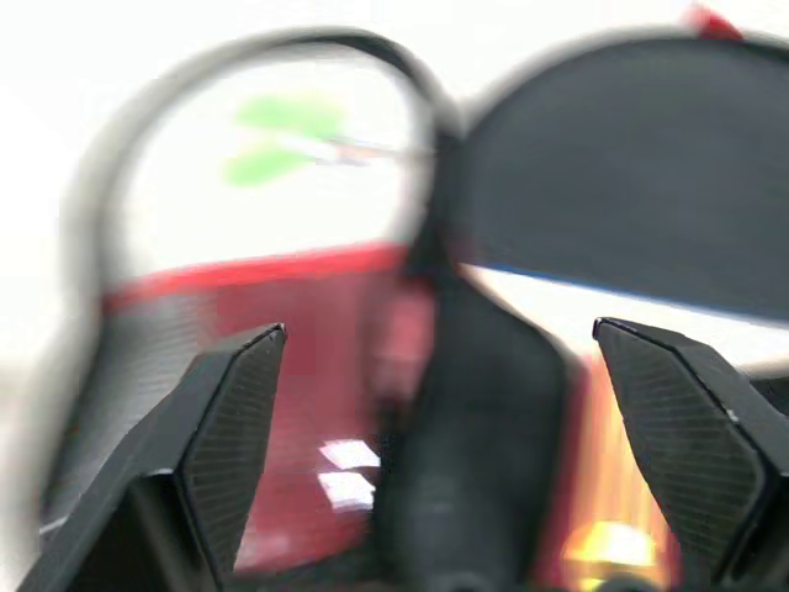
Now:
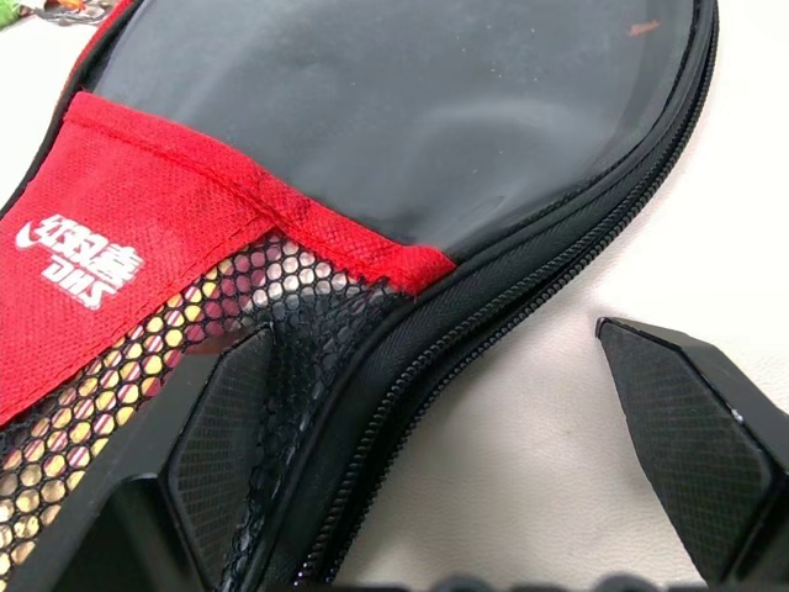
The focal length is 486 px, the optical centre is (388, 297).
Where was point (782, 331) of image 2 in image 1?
out of view
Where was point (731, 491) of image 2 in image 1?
on the gripper
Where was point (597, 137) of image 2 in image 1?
out of view
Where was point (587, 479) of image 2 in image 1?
out of view
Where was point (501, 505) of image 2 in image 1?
out of view
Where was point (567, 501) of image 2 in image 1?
out of view
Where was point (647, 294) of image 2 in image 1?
out of view
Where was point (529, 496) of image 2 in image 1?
out of view
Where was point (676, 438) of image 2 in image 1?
on the gripper
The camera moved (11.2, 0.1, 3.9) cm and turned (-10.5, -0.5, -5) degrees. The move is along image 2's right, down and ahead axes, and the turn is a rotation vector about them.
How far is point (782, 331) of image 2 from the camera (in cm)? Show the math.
Match in image 1: out of view, so can't triangulate
Depth: about 10.1 cm
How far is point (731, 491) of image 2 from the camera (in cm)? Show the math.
Match in image 1: it moves with the camera, so can't triangulate
Depth: about 6.4 cm
